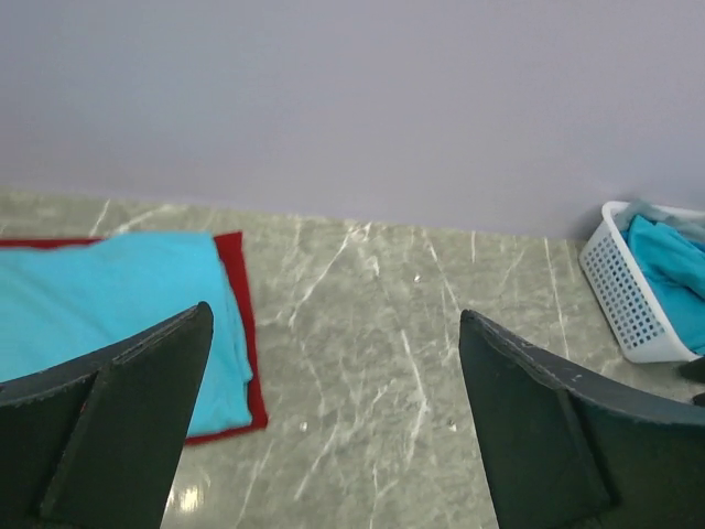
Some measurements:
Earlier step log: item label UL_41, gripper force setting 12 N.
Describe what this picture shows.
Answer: Two dark gripper fingers reach over a grey marble-patterned surface with a turquoise cloth on a red one at the left, a white perforated basket holding teal fabric at the right, and a plain pale wall behind.
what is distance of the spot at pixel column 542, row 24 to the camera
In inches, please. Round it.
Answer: 16
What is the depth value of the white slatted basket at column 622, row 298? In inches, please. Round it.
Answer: 25
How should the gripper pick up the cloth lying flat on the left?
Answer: Pinch it gently by an edge or corner and lift slowly so it doesn't bunch up or drag the layer beneath.
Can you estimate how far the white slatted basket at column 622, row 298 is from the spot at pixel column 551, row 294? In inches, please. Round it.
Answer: 4
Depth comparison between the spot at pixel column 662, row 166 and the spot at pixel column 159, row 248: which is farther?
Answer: spot at pixel column 662, row 166
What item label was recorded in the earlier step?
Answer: UL_41
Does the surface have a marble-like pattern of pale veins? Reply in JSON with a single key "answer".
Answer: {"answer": "yes"}
